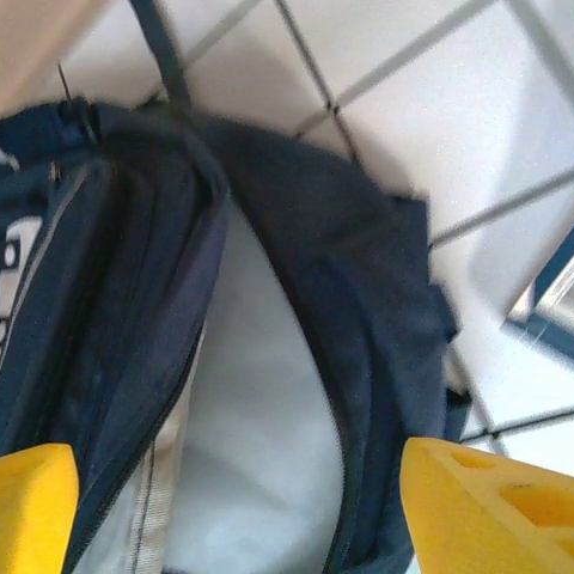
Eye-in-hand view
If this image were displayed normally, would the dark strap at (152, 26) show up on the left or right half?
Answer: Left
If this image is rotated 90 degrees clockwise, would the dark strap at (152, 26) end up above or below the gripper?
Answer: Above
Turning the picture 90 degrees anticlockwise into portrait, which half would hold the bag at (75, 256), the top or bottom?
Answer: Bottom
If this image were split down the middle into two tiles, which tile would hold the part of the bag at (75, 256), right or left?
Answer: Left
